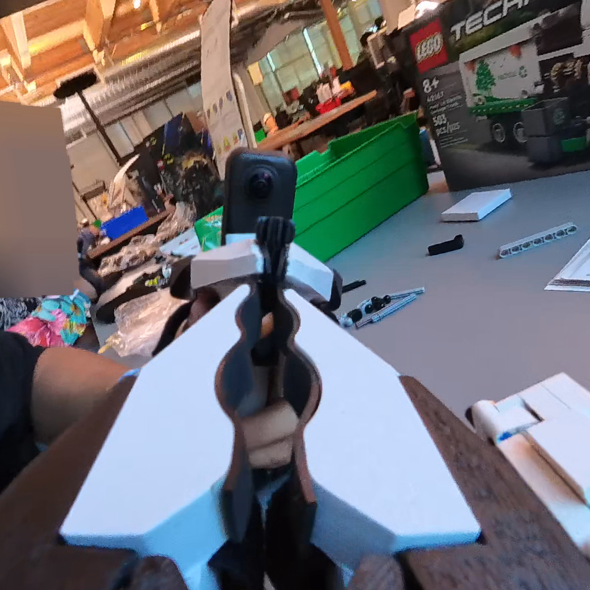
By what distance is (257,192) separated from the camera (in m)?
0.28

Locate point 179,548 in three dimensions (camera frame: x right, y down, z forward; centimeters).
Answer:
(-1.8, 4.0, 6.2)

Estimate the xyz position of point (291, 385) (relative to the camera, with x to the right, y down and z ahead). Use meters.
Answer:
(-0.001, 0.023, 0.106)

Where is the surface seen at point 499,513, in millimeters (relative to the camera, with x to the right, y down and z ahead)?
(32, 34, 65)

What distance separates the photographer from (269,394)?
0.22m

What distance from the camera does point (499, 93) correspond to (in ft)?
1.53

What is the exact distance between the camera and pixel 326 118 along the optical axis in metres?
3.37

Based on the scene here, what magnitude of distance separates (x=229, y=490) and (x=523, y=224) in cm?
40.8

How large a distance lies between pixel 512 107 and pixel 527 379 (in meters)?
0.34

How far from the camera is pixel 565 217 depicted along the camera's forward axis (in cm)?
38.0

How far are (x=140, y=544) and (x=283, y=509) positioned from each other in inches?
6.84

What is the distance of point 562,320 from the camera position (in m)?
0.27

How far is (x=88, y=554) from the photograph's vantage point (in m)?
0.06

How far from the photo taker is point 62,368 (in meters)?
0.35

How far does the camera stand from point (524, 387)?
232mm
